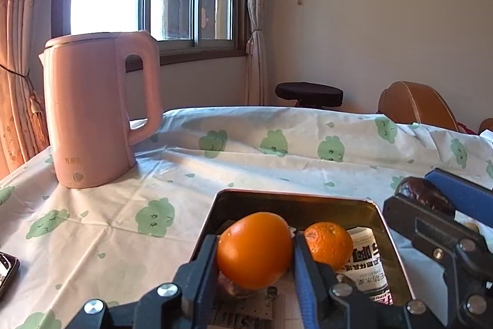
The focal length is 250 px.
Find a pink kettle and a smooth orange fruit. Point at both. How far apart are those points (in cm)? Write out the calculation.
Pink kettle: at (92, 136), depth ≈ 28.6 cm
Smooth orange fruit: at (254, 251), depth ≈ 10.0 cm
Gap across the image ≈ 23.8 cm
Depth gap = 28.6 - 10.0 = 18.6 cm
Distance = sqrt(gap across the image^2 + depth gap^2) = sqrt(23.8^2 + 18.6^2) = 30.2 cm
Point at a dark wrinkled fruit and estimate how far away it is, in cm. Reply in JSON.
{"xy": [420, 189], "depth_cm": 10.5}
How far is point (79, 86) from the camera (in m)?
0.249
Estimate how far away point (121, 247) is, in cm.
21.1
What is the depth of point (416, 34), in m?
1.739
